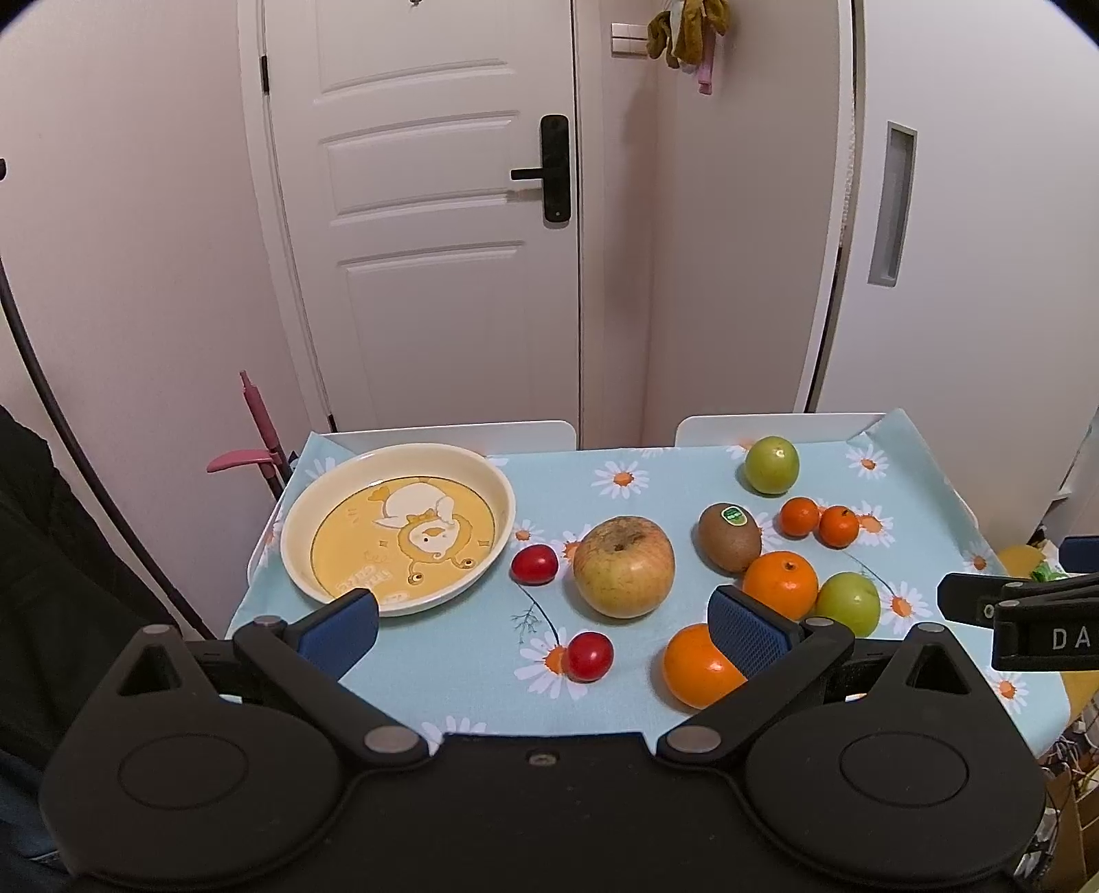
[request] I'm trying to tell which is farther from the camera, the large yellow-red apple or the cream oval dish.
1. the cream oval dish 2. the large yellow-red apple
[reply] 1
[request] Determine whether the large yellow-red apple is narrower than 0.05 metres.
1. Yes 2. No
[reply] 2
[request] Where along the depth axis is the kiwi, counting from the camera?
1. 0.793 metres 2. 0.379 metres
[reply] 2
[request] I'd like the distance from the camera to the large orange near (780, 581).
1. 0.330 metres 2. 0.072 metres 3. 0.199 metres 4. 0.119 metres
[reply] 1
